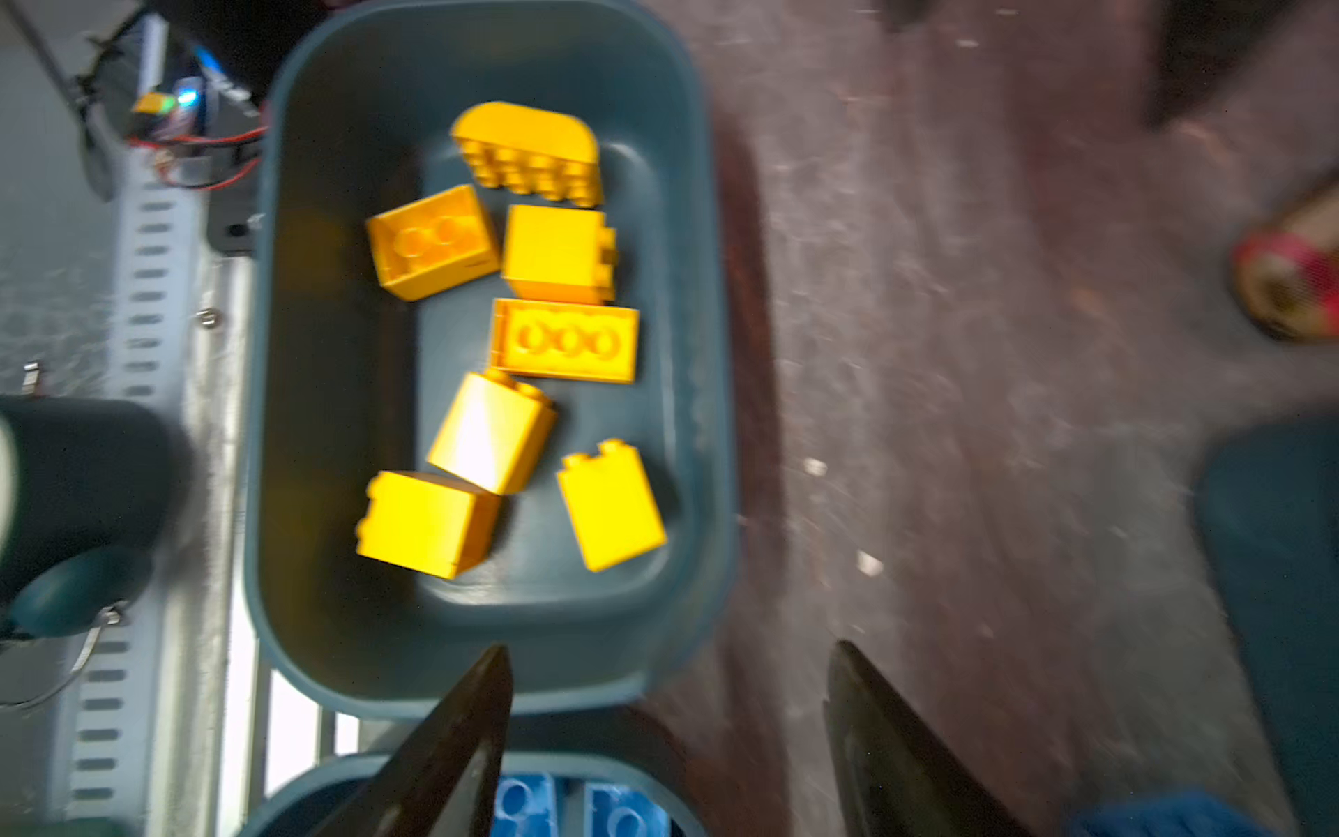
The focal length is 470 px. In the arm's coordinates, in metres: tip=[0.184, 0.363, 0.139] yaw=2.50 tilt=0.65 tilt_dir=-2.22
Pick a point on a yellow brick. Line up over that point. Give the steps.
Yellow brick: pixel (607, 489)
Going straight down, the gripper lands at: (652, 575)
Gap right in the image ≈ -0.019 m
Gap up in the image ≈ 0.035 m
Image right, in the arm's axes = (cos(yaw), sin(yaw)) = (cos(2.50), sin(2.50)) = (-0.801, 0.598)
Image up, in the arm's axes = (-sin(yaw), cos(yaw)) = (-0.598, -0.801)
Move = gap right × image right + gap up × image up = -0.019 × (-0.801, 0.598) + 0.035 × (-0.598, -0.801) = (-0.006, -0.039) m
Target = tip + move = (0.184, 0.363) + (-0.006, -0.039) = (0.178, 0.324) m
Distance to move = √((-0.006)² + (-0.039)²) = 0.039 m
Lined up before moving (within 0.02 m)? 0.039 ≥ 0.02, so no
